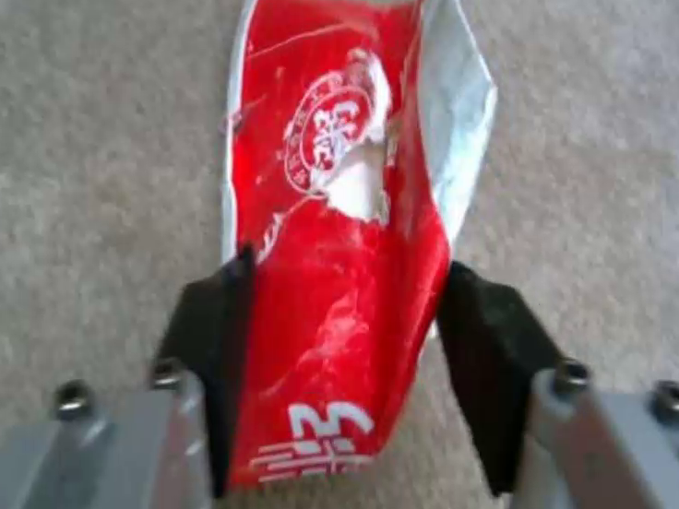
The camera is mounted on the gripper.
Where along the depth axis is the red packet at [339, 256], counting from the camera in m?
=> around 0.123 m
What's the depth to the point at [603, 74] in m?
=> around 0.318 m
I want to know how far the point at [652, 157] is from the camera. In m, please.
=> around 0.307 m
Roughly how far is the red packet at [339, 256] from the point at [571, 25] in the actual scene in m?
=> around 0.280 m
How far off is the point at [46, 368] from whoever took this picture in m?
=> around 0.110 m
Distance from camera to the point at [546, 112]: does it exceed 0.2 m?
=> yep
Farther one, the point at [670, 375] or the point at [571, 25]?
=> the point at [571, 25]
